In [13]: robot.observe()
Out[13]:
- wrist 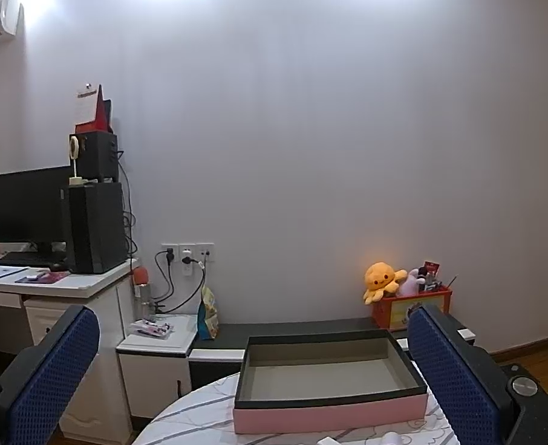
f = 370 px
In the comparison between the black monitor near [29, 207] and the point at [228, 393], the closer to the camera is the point at [228, 393].
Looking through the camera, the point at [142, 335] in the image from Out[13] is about one hundred forty-three centimetres away.
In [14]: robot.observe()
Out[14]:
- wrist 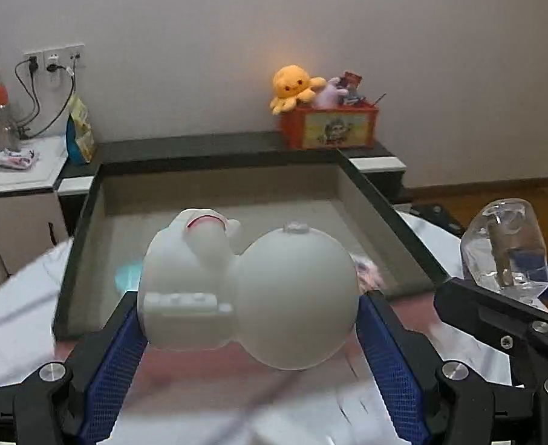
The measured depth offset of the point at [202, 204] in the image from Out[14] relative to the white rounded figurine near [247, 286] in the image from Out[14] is thirty centimetres.
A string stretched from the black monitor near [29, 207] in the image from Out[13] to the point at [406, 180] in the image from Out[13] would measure one hundred seventy-six centimetres.
